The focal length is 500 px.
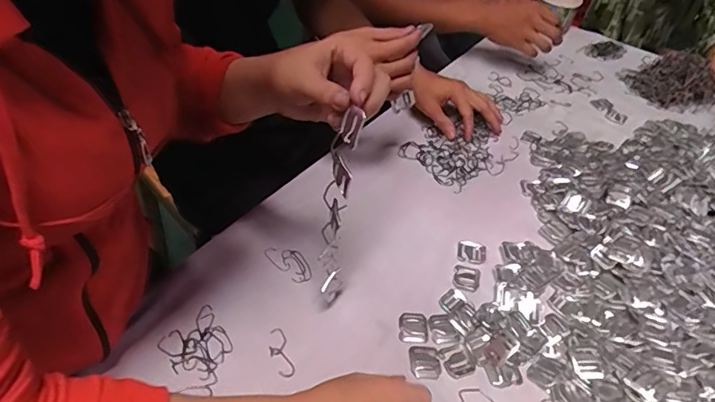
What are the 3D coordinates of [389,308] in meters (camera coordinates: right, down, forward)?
(0.036, 0.118, 0.550)

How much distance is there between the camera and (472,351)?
523 millimetres

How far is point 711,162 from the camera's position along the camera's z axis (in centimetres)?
69.7

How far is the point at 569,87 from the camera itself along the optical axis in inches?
37.05

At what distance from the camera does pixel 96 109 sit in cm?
30.3

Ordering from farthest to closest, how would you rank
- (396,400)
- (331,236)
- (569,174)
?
1. (569,174)
2. (331,236)
3. (396,400)

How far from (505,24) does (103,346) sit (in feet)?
2.659

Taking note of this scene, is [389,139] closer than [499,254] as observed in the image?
No

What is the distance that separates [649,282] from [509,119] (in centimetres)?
36.3

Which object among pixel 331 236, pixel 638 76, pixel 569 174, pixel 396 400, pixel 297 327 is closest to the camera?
pixel 396 400

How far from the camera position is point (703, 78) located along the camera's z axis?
0.904 meters

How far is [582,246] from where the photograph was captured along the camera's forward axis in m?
0.628

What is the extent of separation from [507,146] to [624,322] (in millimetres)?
329

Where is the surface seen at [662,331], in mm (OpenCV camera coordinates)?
(322, 138, 526)

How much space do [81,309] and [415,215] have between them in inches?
15.94

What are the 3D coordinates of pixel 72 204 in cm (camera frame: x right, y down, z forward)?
(-17.1, 0.2, 30.0)

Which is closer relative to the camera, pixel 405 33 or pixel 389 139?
pixel 405 33

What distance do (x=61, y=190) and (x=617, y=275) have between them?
57.5 cm

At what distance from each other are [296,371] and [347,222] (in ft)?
0.688

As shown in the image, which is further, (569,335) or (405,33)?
(405,33)

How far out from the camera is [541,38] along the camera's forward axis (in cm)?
90.0

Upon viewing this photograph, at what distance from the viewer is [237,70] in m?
0.471

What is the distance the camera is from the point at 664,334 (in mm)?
524
